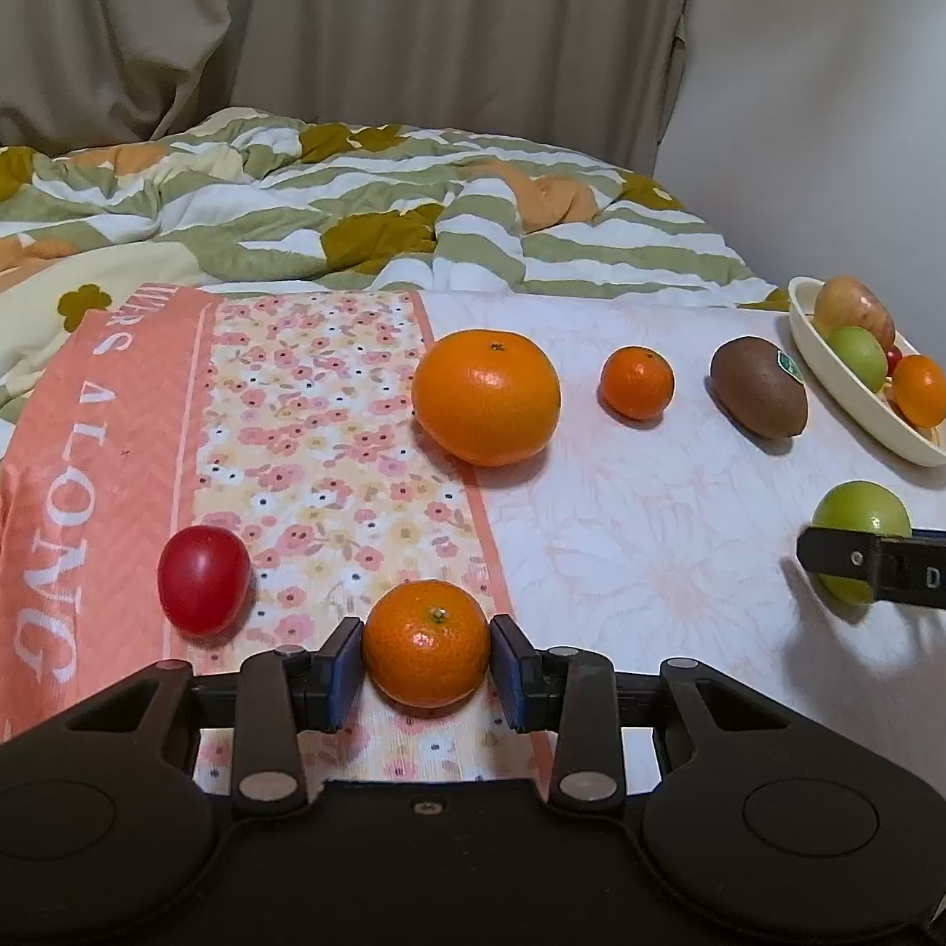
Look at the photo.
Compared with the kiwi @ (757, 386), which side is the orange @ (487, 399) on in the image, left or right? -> left
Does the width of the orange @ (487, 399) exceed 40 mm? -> Yep.
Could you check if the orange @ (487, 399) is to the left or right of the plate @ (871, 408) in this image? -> left
